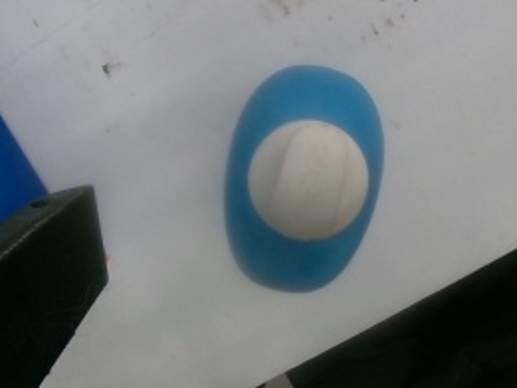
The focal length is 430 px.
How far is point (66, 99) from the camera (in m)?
0.303
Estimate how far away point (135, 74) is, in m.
0.300
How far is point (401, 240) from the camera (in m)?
0.311
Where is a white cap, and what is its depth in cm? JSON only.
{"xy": [308, 179], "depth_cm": 11.0}
